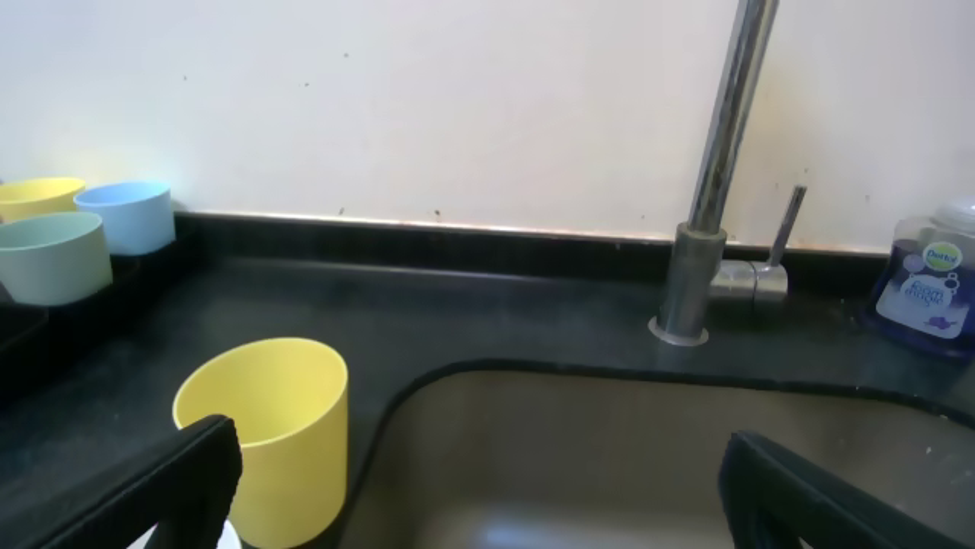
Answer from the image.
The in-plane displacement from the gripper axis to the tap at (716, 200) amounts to 0.16 m right and 0.05 m down.
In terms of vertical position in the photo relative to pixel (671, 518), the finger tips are further up.
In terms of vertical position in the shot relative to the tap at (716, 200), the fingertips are further down.
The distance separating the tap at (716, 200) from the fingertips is 0.32 m.
